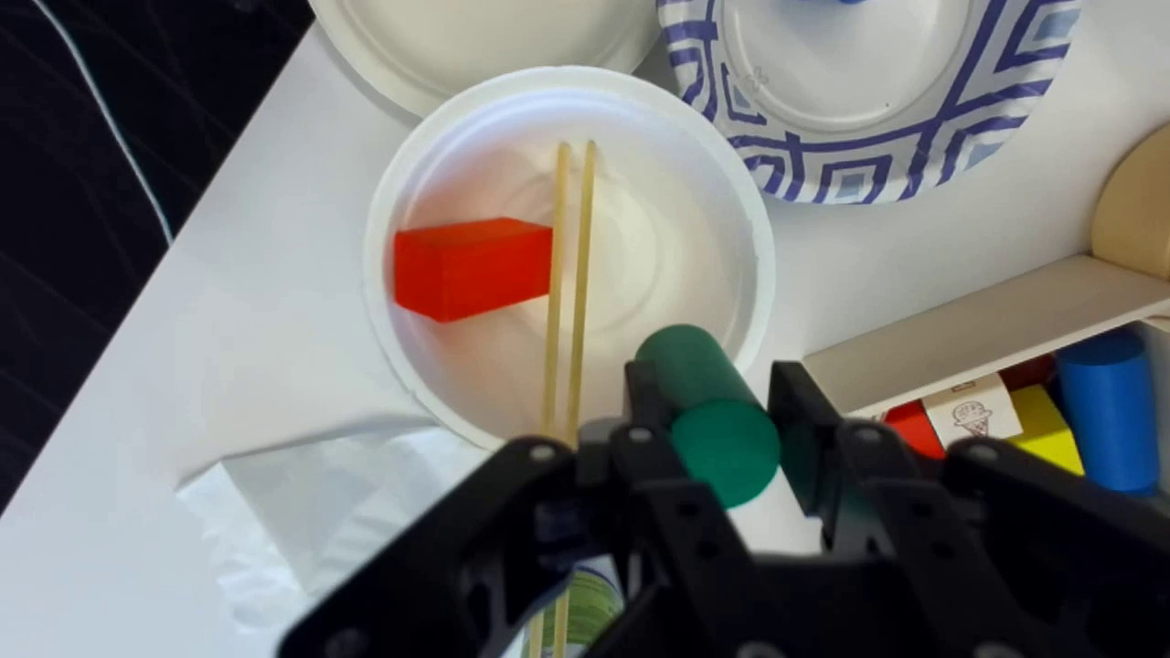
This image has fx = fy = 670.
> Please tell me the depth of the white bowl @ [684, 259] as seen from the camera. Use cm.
Looks like 29.4 cm.
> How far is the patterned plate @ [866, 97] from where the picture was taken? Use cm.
About 28.0 cm.
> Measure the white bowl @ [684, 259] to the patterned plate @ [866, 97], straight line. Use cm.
The distance is about 10.0 cm.
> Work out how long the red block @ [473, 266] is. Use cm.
About 6.4 cm, I think.
